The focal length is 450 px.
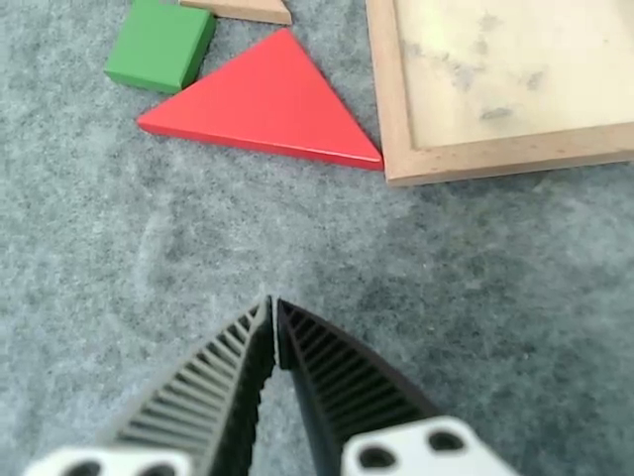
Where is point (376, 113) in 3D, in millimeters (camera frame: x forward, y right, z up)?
(157, 22, 45)

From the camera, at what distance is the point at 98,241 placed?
162 millimetres

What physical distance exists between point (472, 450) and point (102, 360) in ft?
0.418

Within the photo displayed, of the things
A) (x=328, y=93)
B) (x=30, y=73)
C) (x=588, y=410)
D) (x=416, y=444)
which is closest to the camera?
(x=416, y=444)

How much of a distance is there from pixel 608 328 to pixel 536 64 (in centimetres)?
8.8

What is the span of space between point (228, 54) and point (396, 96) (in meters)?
0.067

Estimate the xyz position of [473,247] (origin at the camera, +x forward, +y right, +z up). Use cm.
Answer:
(14.3, 5.0, -0.2)

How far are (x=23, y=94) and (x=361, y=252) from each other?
15.0 cm

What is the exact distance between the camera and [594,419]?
0.129 meters

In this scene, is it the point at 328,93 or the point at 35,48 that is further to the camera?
the point at 35,48

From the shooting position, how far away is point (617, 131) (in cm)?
13.8

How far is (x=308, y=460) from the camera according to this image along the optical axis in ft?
0.452

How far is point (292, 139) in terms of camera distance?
6.14 inches

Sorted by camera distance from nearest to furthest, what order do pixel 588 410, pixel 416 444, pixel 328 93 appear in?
pixel 416 444 < pixel 588 410 < pixel 328 93

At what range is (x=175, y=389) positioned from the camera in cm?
9.3

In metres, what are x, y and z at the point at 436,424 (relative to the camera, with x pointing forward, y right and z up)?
(0.077, 0.021, -0.031)

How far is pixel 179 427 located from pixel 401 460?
41 mm

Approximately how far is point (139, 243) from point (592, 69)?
6.51 inches

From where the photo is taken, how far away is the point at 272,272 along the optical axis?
15.1cm

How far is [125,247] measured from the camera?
16.0 cm

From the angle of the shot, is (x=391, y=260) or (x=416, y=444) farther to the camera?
(x=391, y=260)

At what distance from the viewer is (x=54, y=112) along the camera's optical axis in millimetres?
176

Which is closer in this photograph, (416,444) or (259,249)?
(416,444)
